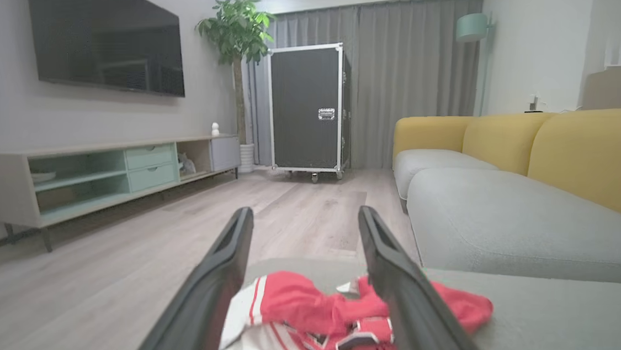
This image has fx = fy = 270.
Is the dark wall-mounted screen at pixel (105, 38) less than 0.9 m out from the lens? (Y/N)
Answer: N
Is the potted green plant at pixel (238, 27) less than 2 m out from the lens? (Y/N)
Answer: N
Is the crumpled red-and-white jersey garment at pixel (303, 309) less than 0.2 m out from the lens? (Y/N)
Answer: N
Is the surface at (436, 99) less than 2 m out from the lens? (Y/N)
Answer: N
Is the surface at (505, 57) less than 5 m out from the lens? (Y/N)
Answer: Y
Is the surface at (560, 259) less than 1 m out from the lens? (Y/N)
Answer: Y
